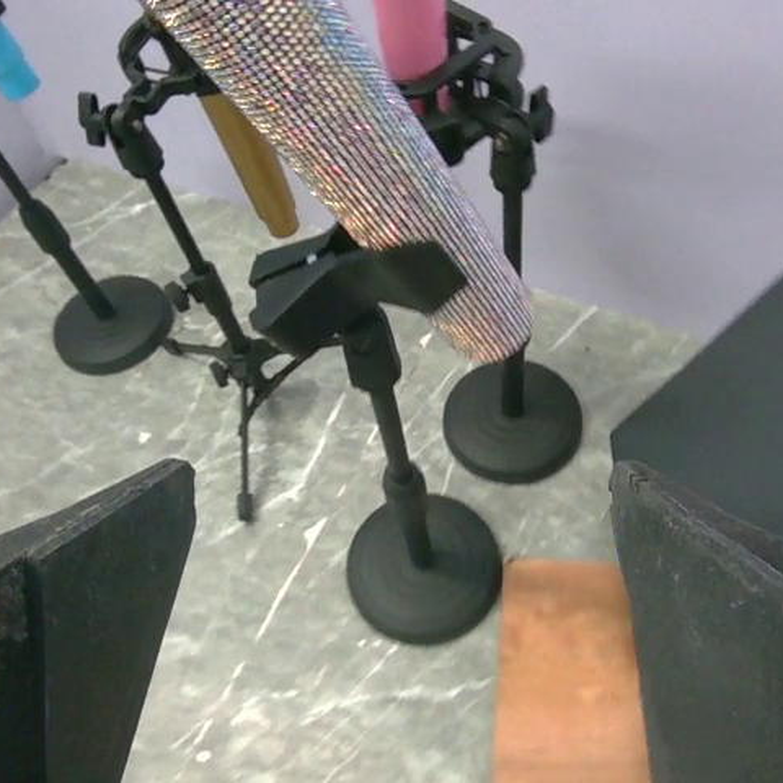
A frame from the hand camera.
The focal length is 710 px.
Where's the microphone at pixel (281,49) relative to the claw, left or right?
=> I'd say left.
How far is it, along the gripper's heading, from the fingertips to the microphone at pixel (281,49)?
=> Still 4 in.
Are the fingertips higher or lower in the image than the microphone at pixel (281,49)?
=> The fingertips are lower in the image.
